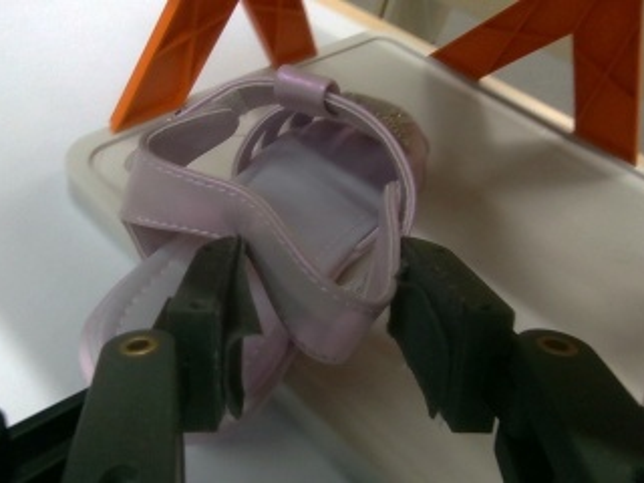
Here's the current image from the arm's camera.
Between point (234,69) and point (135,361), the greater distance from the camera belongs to point (234,69).
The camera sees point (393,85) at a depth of 28.4 cm.
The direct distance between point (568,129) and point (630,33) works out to 5.9 cm.
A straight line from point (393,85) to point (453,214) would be 11.0 cm long.
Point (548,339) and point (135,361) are 6.5 cm apart.
